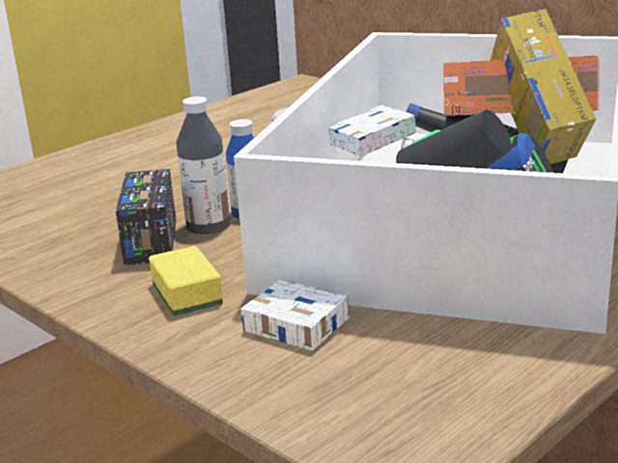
**Please compare the sponge at (185, 281) and the bottle at (202, 171) and say which is nearer to the camera.**
The sponge is the nearer one.

**Please compare the surface at (129, 411) and the box at (295, 313) and say which is nearer to the camera.**
The box at (295, 313) is the nearer one.

**How far does the bottle at (202, 171) sit from the box at (295, 313)?**
Around 31 cm.

**Say the depth of the surface at (416, 291).**
That's 100 cm.

**Which sits closer to the camera, the surface at (277, 193) or the surface at (18, 35), in this frame?**
The surface at (277, 193), by the look of it.

**How far into the scene is the surface at (319, 258), counting from the camera?**
Its depth is about 103 cm.

**How far would I have to move to get from the surface at (129, 411) to the sponge at (185, 281) in a straight line?**
I'd say 141 cm.

